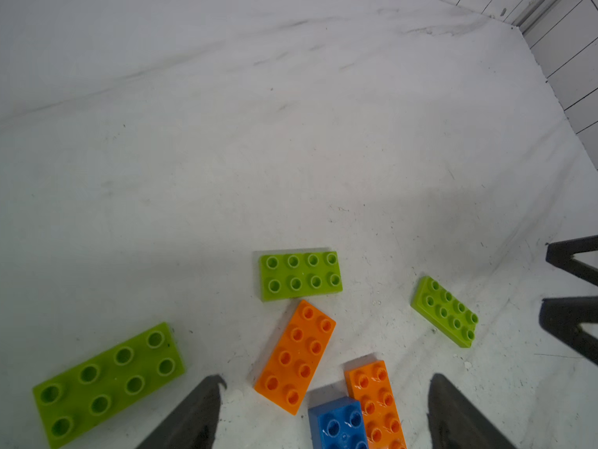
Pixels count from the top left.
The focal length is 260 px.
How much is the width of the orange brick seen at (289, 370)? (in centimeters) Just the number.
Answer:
3.2
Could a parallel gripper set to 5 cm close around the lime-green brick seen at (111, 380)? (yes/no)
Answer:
Yes
